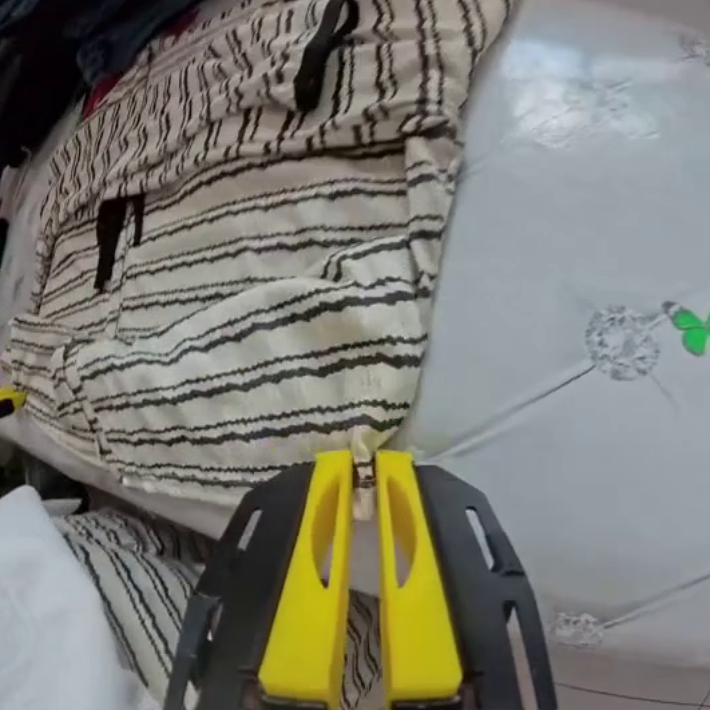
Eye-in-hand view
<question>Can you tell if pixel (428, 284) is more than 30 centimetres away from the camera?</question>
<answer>No.</answer>
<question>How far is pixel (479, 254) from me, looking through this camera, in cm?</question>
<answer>15.7 centimetres.</answer>
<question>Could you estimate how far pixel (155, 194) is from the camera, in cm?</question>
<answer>27.9 centimetres.</answer>
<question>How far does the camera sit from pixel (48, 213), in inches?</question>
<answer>16.6 inches.</answer>
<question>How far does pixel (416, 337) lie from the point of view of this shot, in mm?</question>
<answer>161 millimetres.</answer>
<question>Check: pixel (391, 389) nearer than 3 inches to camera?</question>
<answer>No.</answer>
